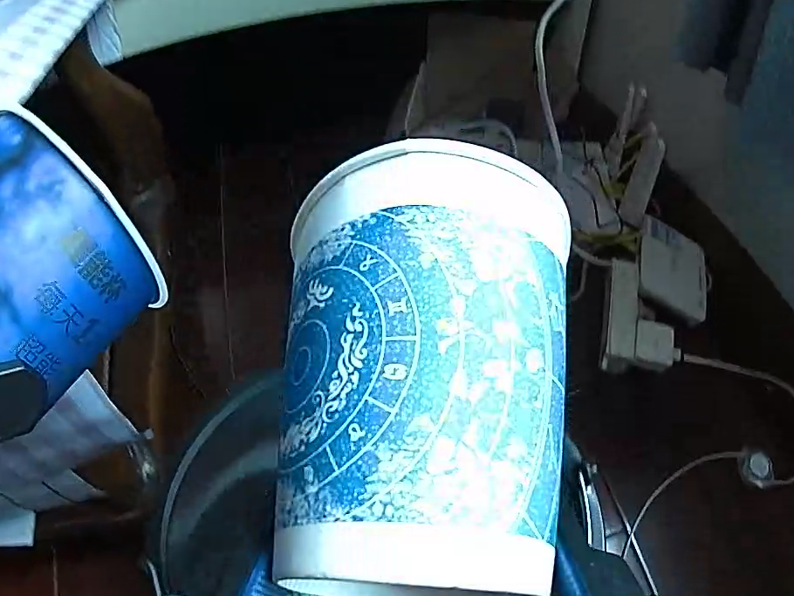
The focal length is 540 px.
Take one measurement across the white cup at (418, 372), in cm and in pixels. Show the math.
True size ≈ 5.2 cm
Edge pixels: (284, 364), (566, 381)
Size in the image = √((566 − 284)² + (381 − 364)²) = 283 px
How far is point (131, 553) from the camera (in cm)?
47.3
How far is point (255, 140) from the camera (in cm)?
88.5
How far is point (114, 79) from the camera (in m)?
0.533
